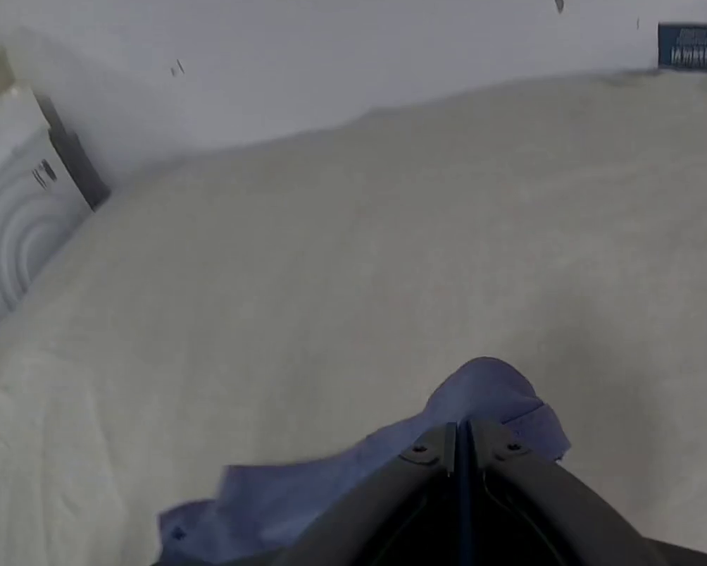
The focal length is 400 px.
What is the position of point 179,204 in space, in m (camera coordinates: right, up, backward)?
(-0.398, 0.164, -0.858)

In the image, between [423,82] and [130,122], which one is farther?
[130,122]

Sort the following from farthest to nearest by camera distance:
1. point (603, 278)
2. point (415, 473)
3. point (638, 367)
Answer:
point (603, 278)
point (638, 367)
point (415, 473)

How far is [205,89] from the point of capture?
0.955 meters

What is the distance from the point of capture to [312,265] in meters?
0.502

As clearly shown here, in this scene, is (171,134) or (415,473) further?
(171,134)

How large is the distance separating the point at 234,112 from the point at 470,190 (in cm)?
75.6

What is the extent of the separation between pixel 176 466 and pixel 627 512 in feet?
1.308

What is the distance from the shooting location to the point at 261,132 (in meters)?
1.008

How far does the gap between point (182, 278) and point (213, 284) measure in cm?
8.7

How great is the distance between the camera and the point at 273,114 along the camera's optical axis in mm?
960

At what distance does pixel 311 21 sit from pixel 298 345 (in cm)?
71.8

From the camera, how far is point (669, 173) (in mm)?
366

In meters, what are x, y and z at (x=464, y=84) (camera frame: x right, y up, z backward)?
(0.223, 0.432, -0.776)

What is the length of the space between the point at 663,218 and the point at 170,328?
0.627m

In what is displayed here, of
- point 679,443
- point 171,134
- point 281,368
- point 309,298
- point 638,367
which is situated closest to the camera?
point 679,443

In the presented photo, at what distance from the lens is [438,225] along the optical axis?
0.465 meters

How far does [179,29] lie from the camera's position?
84.5 cm

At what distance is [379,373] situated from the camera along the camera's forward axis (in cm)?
35.6

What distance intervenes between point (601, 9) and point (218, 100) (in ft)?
3.070

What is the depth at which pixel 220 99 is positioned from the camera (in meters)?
0.966

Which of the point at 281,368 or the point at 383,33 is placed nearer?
the point at 281,368

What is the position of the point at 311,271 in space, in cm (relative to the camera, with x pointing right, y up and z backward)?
(-5.2, 1.3, -49.4)
